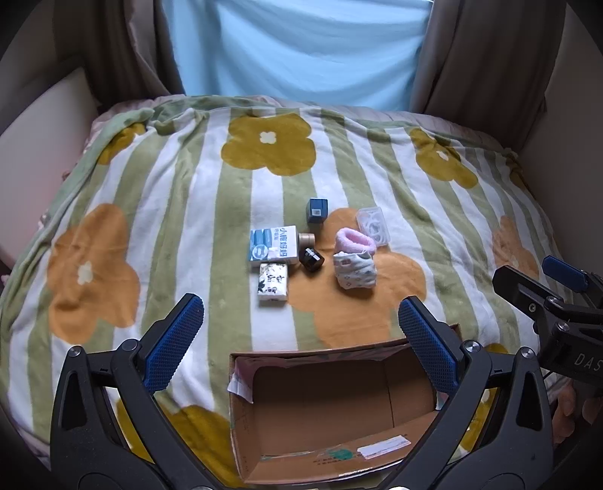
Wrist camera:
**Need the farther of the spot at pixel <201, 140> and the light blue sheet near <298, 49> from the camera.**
the light blue sheet near <298, 49>

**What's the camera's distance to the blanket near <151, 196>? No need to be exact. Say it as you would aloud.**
sixteen inches

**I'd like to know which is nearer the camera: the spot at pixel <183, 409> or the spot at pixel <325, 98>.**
the spot at pixel <183, 409>

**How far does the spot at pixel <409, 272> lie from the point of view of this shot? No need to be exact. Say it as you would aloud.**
sixteen inches

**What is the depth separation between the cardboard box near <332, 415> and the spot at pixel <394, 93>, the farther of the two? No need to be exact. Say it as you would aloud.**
twenty-six inches

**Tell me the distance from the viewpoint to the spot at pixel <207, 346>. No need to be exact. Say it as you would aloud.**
twelve inches

